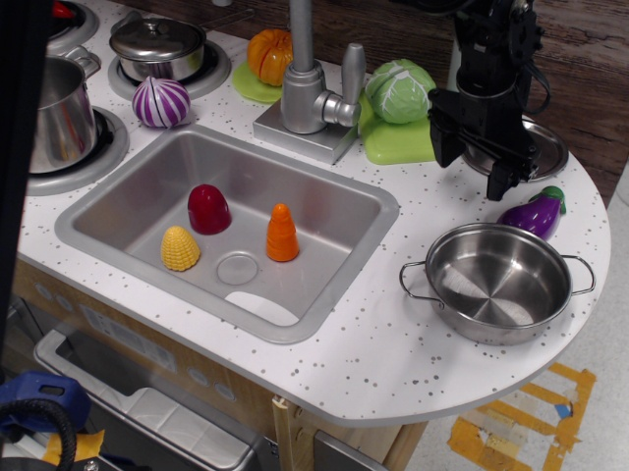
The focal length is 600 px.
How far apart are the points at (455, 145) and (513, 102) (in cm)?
7.8
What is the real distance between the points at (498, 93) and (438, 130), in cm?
8.2
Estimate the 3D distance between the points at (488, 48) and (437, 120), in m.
0.102
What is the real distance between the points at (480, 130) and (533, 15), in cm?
9.5
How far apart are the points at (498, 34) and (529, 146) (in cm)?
8.7
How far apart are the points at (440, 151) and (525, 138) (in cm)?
8.2
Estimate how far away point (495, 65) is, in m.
0.389
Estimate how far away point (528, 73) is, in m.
0.424
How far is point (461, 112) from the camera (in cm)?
44.8
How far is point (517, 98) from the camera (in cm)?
43.7
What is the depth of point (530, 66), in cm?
42.0
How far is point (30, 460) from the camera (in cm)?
26.3
